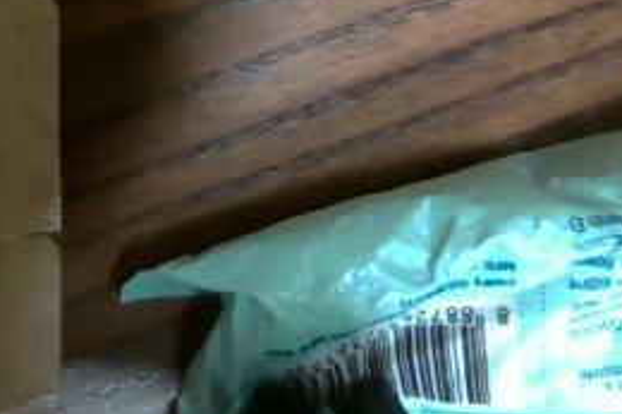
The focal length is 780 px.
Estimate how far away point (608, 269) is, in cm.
9.7
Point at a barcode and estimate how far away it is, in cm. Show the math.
Pixel: (427, 360)
Endpoints: (299, 370), (486, 362)
Apparent size = √((486 - 299)² + (370 - 362)²) = 187 px
Actual size ≈ 2.3 cm
Distance from the camera = focal length × actual size / apparent size = 780 × 2.3 / 187 = 9.6 cm
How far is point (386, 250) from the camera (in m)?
0.092
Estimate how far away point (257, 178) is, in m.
0.090
